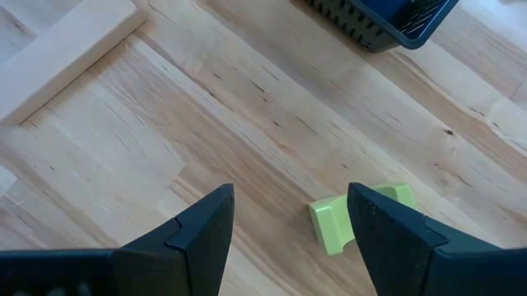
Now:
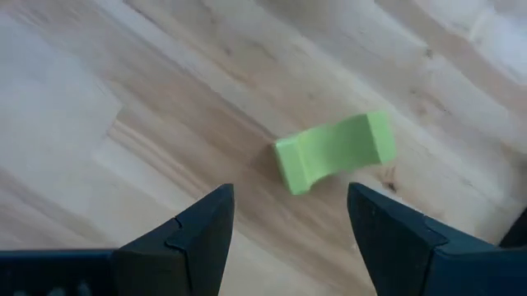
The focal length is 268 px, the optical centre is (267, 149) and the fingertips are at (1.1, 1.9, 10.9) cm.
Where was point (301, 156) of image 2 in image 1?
[334, 218]
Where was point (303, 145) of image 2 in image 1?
[336, 209]
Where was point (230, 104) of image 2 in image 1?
[275, 169]
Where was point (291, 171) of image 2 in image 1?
[327, 233]
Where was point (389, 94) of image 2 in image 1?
[414, 167]
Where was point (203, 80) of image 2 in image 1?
[254, 147]
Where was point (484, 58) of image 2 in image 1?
[501, 139]
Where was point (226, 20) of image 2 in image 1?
[277, 99]
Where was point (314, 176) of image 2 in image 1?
[346, 238]
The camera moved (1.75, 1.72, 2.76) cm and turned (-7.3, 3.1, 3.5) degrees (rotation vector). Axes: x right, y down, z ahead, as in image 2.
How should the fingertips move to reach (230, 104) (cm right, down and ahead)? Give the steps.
Same point in image 1: (275, 169)
Lens distortion: small
Without the rotation = (275, 169) rotated by (7.3, -3.1, -3.5) degrees = (261, 135)
Parallax in x = 261 - 230 = 31 px
Pixels from centre = 261 - 267 = -6 px
Depth = (focal length * move right - pixels from centre * move ahead) / parallax = (268 * 1.75 - (-6) * 2.76) / 31 = (469 - (-16.56)) / 31 = 485.56 / 31 = 15.7 cm
Right of the camera = (x - centre x) * depth / focal length = (230 - 267) * 15.7 / 268 = -2.2 cm
Down from the camera = (y - centre y) * depth / focal length = (104 - 149) * 15.7 / 268 = -2.6 cm
From the fingertips = (right, down, depth) - fingertips = (-2.2, -2.6, 15.7) - (1.1, 1.9, 10.9) = (-3.3, -4.5, 4.8) cm
Would the fingertips close on that exact spot? no
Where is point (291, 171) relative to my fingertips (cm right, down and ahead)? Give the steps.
Same point in image 1: (327, 233)
Lens distortion: small
Without the rotation = (327, 233) rotated by (7.3, -3.1, -3.5) degrees = (314, 193)
Parallax in x = 314 - 291 = 23 px
Pixels from centre = 314 - 267 = 47 px
Depth = (focal length * move right - pixels from centre * move ahead) / parallax = (268 * 1.75 - 47 * 2.76) / 23 = (469 - 129.72) / 23 = 339.28 / 23 = 14.8 cm
Right of the camera = (x - centre x) * depth / focal length = (291 - 267) * 14.8 / 268 = 1.3 cm
Down from the camera = (y - centre y) * depth / focal length = (171 - 149) * 14.8 / 268 = 1.2 cm
From the fingertips = (right, down, depth) - fingertips = (1.3, 1.2, 14.8) - (1.1, 1.9, 10.9) = (0.2, -0.7, 3.9) cm
Would the fingertips close on that exact spot? no
